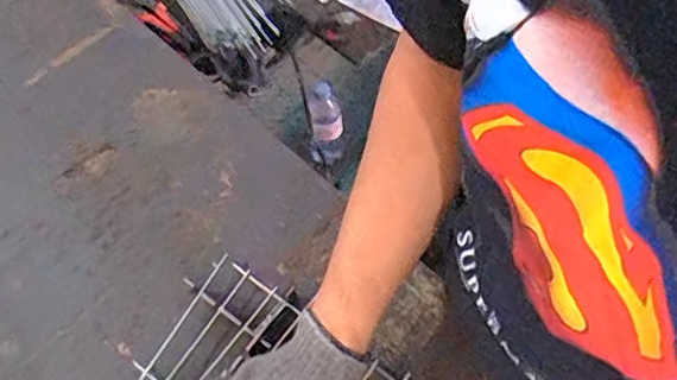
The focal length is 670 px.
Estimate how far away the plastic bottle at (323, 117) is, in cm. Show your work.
Endpoints: (323, 80), (328, 165)
True size ≈ 17.8 cm
Size in pixels = √((328 - 323)² + (165 - 80)²) = 85 px
Distance from the camera = focal length × true size / size in pixels = 670 × 17.8 / 85 = 140.3 cm
